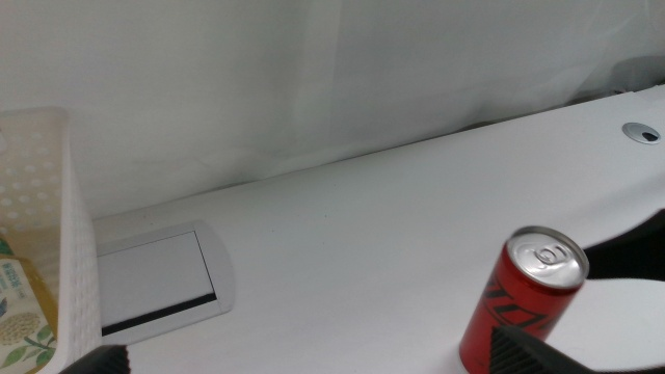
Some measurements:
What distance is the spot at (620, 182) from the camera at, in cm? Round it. 53 cm
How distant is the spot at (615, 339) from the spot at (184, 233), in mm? 420 mm
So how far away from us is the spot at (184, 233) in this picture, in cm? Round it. 49 cm
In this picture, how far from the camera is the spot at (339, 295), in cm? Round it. 44 cm
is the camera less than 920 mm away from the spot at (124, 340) yep
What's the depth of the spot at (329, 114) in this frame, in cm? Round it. 54 cm
